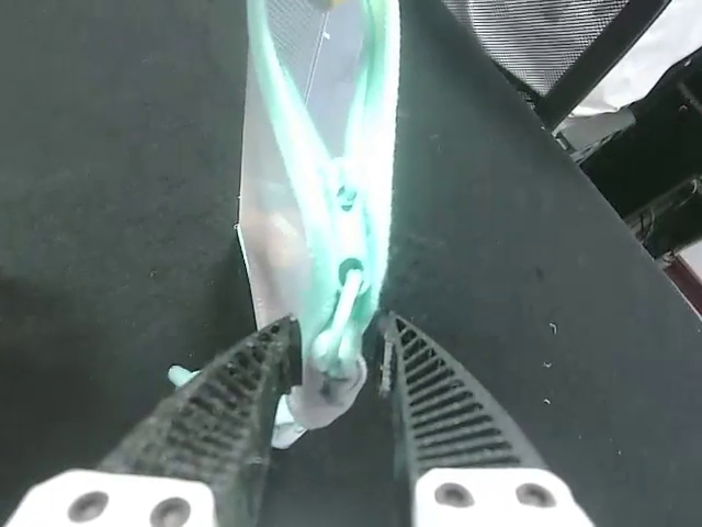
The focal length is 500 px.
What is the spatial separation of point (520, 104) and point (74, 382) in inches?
17.51

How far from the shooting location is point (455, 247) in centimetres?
38.0

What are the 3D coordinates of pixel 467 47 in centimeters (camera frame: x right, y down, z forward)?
(12.4, -21.0, 50.5)

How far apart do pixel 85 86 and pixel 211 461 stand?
1.068 ft

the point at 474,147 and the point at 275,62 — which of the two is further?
the point at 474,147

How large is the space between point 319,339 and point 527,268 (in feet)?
1.008

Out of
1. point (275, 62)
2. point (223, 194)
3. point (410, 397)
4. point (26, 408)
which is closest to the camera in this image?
point (410, 397)

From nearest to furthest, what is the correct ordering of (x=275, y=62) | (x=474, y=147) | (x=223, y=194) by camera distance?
(x=275, y=62) < (x=223, y=194) < (x=474, y=147)

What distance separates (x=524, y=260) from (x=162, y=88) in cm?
30.1

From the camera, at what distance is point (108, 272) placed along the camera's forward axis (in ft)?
0.936

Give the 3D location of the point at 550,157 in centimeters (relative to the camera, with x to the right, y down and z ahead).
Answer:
(19.2, -9.2, 46.9)

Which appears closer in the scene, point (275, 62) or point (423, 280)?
point (275, 62)

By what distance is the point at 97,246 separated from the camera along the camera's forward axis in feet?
0.952

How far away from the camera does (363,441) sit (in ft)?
0.952

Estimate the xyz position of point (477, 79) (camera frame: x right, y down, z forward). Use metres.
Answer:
(0.129, -0.171, 0.487)

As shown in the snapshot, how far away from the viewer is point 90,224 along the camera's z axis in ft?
0.966

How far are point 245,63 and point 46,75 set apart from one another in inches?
5.39

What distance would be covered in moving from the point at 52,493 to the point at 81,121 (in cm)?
30.3

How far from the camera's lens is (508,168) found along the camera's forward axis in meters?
0.443

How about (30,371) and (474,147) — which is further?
(474,147)

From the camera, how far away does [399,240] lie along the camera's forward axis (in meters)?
0.365

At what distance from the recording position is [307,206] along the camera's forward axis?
4.99 inches

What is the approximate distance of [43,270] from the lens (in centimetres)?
27.4
